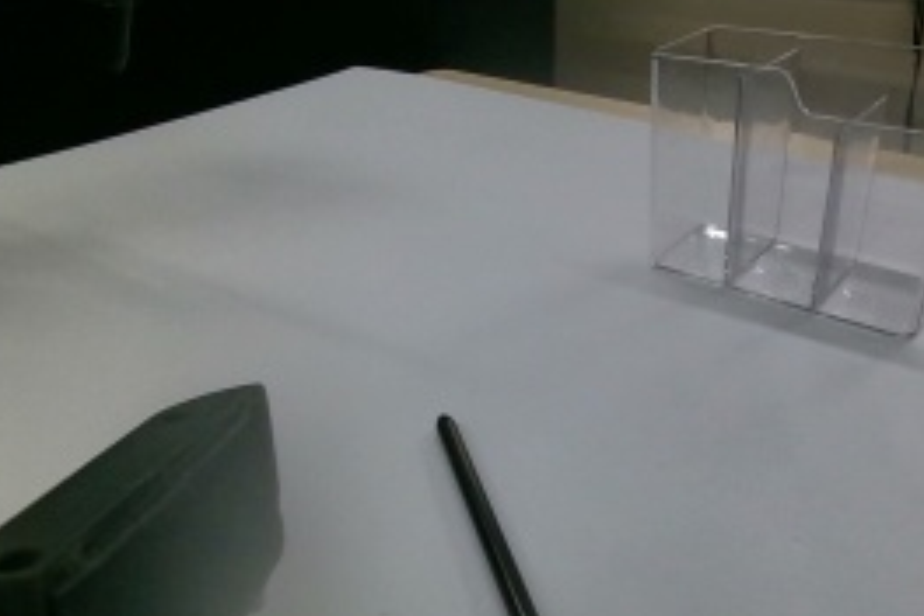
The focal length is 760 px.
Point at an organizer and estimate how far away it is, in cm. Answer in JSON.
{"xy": [817, 131], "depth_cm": 29.0}
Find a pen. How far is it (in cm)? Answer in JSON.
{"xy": [491, 540], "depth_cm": 22.4}
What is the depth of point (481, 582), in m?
0.219
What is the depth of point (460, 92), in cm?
62.7
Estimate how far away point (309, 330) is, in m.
0.334
